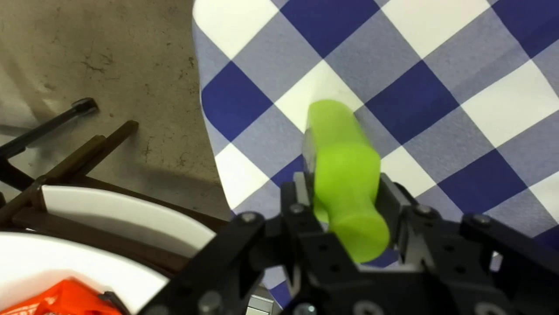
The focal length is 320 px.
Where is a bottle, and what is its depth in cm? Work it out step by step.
Pixel: (347, 170)
Opposite edges: (312, 186), (380, 175)
Size in pixels = √((380 − 312)² + (186 − 175)²) = 69 px
Real size ≈ 3.1 cm
Depth = focal length × real size / size in pixels = 320 × 3.1 / 69 = 14.4 cm
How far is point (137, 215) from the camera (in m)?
0.718
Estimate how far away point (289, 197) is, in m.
0.144
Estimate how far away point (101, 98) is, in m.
1.015
